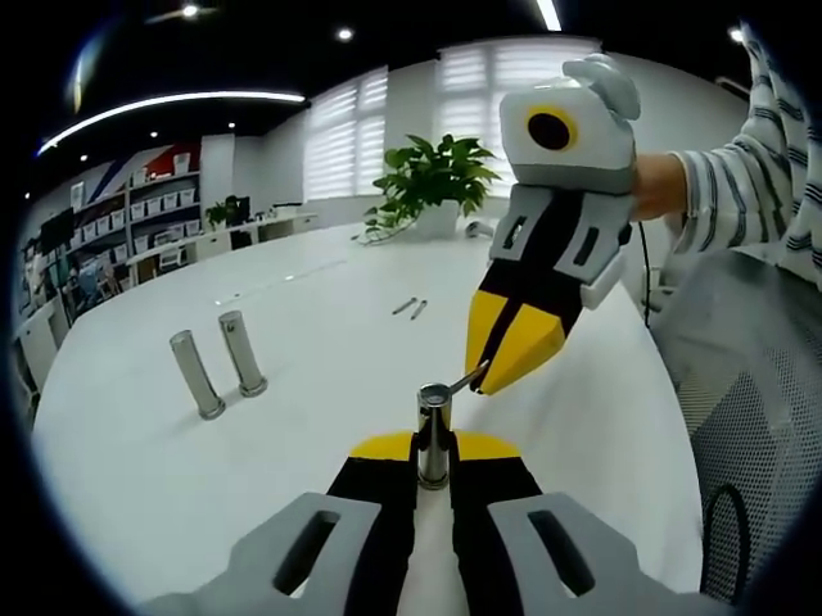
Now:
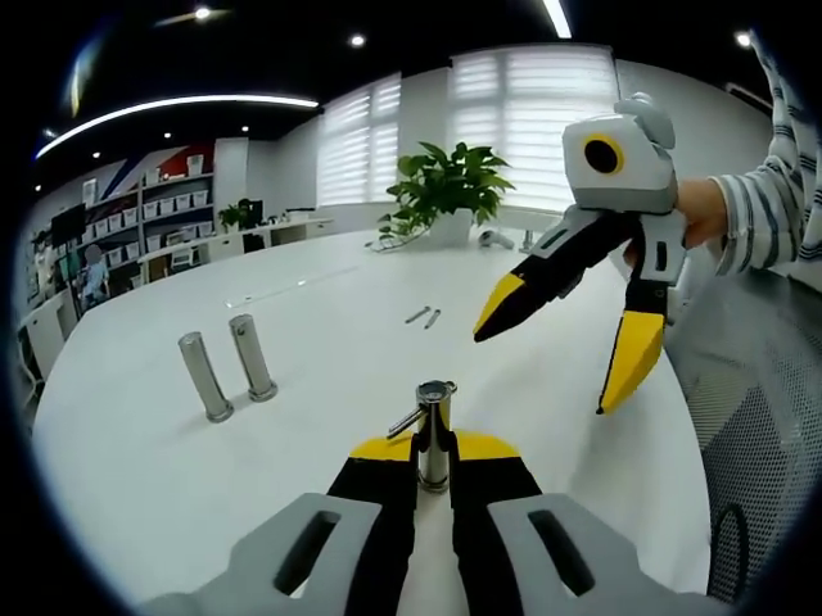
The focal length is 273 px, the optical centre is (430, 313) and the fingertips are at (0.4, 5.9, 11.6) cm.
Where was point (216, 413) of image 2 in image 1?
[208, 410]
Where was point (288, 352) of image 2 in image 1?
[277, 346]
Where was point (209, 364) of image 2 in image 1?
[200, 362]
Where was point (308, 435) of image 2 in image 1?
[299, 428]
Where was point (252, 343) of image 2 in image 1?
[242, 339]
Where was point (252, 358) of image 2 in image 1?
[242, 354]
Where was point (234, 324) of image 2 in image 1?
[223, 320]
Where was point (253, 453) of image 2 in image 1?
[246, 448]
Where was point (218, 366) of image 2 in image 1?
[209, 363]
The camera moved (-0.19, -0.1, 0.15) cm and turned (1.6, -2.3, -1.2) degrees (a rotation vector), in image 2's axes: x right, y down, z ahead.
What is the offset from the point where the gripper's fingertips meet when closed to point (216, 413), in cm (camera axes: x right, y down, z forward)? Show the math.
In image 1: (208, 410)
Lens distortion: too large to triangulate
Depth by eye ≈ 14.4 cm
Right of the camera ≈ -15.7 cm
Down from the camera ≈ 7.3 cm
From the fingertips = (right, down, depth) - fingertips = (-15.7, 7.3, 14.4) - (0.4, 5.9, 11.6) = (-16.1, 1.4, 2.8) cm
Between the fingers? no
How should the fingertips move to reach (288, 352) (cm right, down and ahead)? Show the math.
In image 1: (277, 346)
Lens distortion: too large to triangulate
Depth by eye ≈ 24.4 cm
Right of the camera ≈ -14.2 cm
Down from the camera ≈ 3.8 cm
From the fingertips = (right, down, depth) - fingertips = (-14.2, 3.8, 24.4) - (0.4, 5.9, 11.6) = (-14.6, -2.1, 12.8) cm
Between the fingers? no
